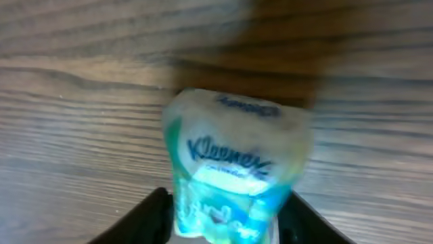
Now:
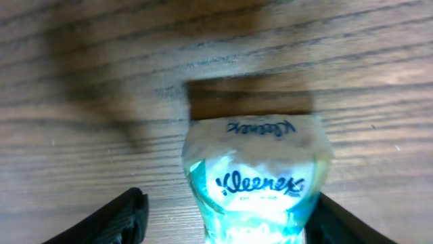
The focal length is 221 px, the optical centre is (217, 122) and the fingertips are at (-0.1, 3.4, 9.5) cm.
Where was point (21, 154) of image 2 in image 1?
[37, 102]
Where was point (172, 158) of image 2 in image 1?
[154, 130]
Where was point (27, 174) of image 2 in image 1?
[40, 125]
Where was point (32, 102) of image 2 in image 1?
[47, 55]
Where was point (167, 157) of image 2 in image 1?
[150, 128]
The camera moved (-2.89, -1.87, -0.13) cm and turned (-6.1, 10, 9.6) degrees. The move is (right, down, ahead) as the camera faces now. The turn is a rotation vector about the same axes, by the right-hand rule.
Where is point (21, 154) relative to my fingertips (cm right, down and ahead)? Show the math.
In image 1: (37, 102)
Lens distortion: small
Corrected for the turn = (37, 102) rotated by (6.1, -10, -9.6) degrees = (-44, 112)
Shift in x = -44 - 21 = -65 px
Pixels from centre = -44 - 217 = -261 px
Depth = (focal length * move right - pixels from centre * move ahead) / shift = (221 * (-2.89) - (-261) * (-0.13)) / (-65) = (-638.69 - 33.93) / (-65) = -672.62 / (-65) = 10.3 cm
Right of the camera = (x - centre x) * depth / focal length = (21 - 217) * 10.3 / 221 = -9.1 cm
Down from the camera = (y - centre y) * depth / focal length = (154 - 122) * 10.3 / 221 = 1.5 cm
Offset = (right, down, depth) - fingertips = (-9.1, 1.5, 10.3) - (-0.1, 3.4, 9.5) = (-9.0, -1.9, 0.8) cm
If I closed now, would that point be between the fingertips? no
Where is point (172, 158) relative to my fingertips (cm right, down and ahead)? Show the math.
In image 1: (154, 130)
Lens distortion: small
Corrected for the turn = (154, 130) rotated by (6.1, -10, -9.6) degrees = (110, 121)
Shift in x = 110 - 172 = -62 px
Pixels from centre = 110 - 217 = -107 px
Depth = (focal length * move right - pixels from centre * move ahead) / shift = (221 * (-2.89) - (-107) * (-0.13)) / (-62) = (-638.69 - 13.91) / (-62) = -652.6 / (-62) = 10.5 cm
Right of the camera = (x - centre x) * depth / focal length = (172 - 217) * 10.5 / 221 = -2.1 cm
Down from the camera = (y - centre y) * depth / focal length = (158 - 122) * 10.5 / 221 = 1.7 cm
Offset = (right, down, depth) - fingertips = (-2.1, 1.7, 10.5) - (-0.1, 3.4, 9.5) = (-2.0, -1.7, 1.0) cm
If I closed now, would that point be between the fingertips? no
